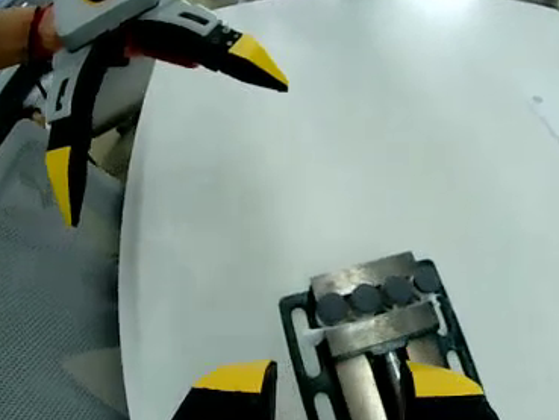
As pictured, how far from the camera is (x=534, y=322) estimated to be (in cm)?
20.9

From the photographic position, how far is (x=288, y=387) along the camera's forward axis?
8.72 inches

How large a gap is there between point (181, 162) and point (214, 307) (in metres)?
0.177

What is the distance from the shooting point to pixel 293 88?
16.23 inches

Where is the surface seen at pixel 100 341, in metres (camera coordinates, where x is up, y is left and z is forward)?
(-0.126, 0.181, 0.264)

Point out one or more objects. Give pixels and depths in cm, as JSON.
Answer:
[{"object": "vise", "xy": [300, 349], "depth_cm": 23.5}, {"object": "stoppers", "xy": [376, 299], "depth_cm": 19.4}]

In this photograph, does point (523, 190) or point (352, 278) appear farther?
point (523, 190)

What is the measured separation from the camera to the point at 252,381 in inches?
3.42

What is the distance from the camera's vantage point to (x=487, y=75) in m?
0.402

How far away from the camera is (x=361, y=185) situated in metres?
0.314

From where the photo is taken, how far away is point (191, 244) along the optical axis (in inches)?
11.90

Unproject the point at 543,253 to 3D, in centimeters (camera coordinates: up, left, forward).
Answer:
(-4.5, -26.0, 24.1)

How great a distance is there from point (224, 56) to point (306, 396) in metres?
0.245

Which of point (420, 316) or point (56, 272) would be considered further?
point (56, 272)

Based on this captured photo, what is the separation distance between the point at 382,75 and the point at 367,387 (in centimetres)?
39.5

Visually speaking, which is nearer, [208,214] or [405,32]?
[208,214]

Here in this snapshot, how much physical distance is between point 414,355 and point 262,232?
6.71 inches

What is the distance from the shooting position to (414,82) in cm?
39.8
